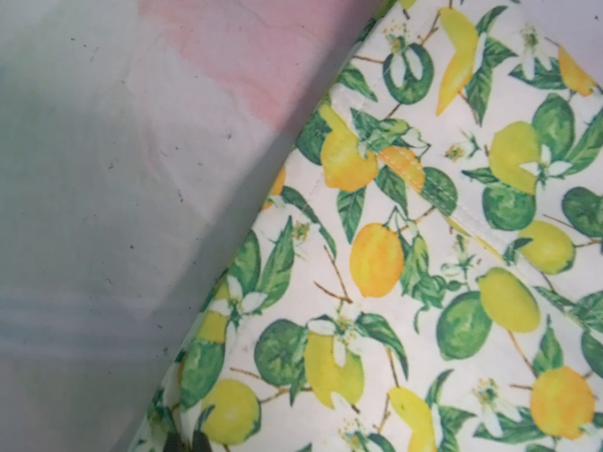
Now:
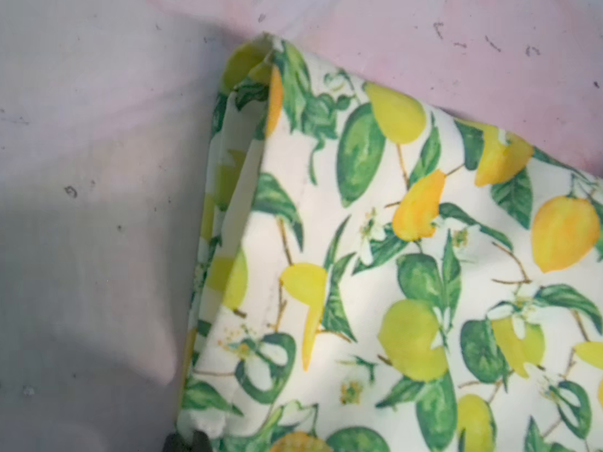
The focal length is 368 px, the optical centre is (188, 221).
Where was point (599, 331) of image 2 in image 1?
out of view
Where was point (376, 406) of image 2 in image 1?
out of view
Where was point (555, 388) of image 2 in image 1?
out of view
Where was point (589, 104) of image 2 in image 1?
out of view
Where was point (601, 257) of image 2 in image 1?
out of view
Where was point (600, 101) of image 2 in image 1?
out of view
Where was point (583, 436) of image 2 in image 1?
out of view
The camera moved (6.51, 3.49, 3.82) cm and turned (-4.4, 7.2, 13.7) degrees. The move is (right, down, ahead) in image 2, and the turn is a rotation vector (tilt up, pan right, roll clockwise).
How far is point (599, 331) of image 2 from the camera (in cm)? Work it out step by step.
Match in image 1: out of view, so can't triangulate
Depth ≈ 13.5 cm
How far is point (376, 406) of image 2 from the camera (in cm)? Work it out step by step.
Match in image 1: out of view, so can't triangulate
Depth ≈ 10.6 cm
